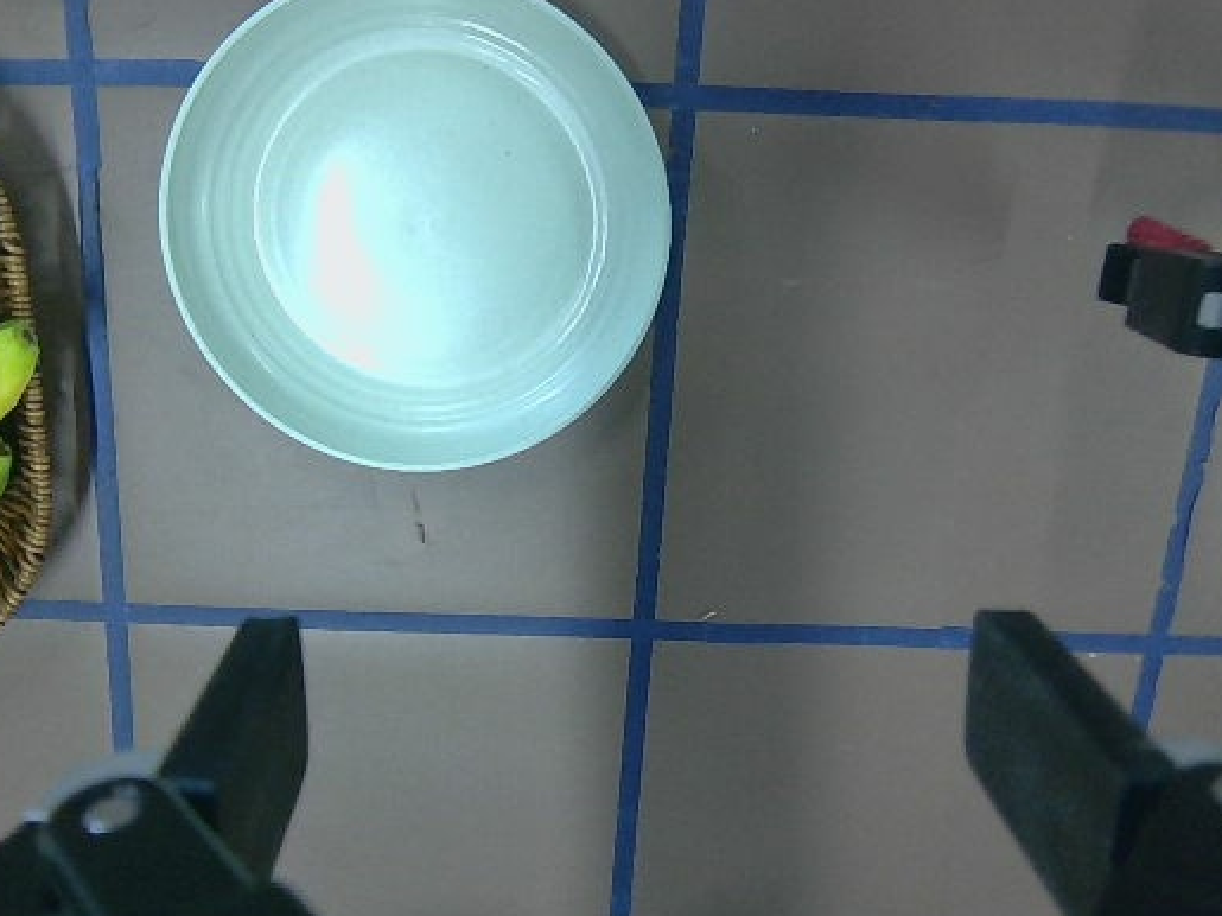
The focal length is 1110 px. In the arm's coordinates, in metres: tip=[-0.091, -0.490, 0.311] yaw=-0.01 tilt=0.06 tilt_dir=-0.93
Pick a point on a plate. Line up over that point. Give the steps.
Plate: at (418, 183)
Going straight down, the gripper lands at: (574, 281)
Error right in the picture ≈ -0.061 m
Error up in the picture ≈ 0.040 m
Picture right, in the arm's axes = (cos(yaw), sin(yaw)) = (cos(-0.01), sin(-0.01)) = (1.000, -0.010)
Picture up, in the arm's axes = (-sin(yaw), cos(yaw)) = (0.010, 1.000)
Move = error right × picture right + error up × picture up = -0.061 × (1.000, -0.010) + 0.040 × (0.010, 1.000) = (-0.061, 0.041) m
Target = tip + move = (-0.091, -0.490) + (-0.061, 0.041) = (-0.152, -0.449) m
Distance to move = √((-0.061)² + 0.041²) = 0.073 m
Already lined up (within 0.02 m)? 0.073 ≥ 0.02, so no
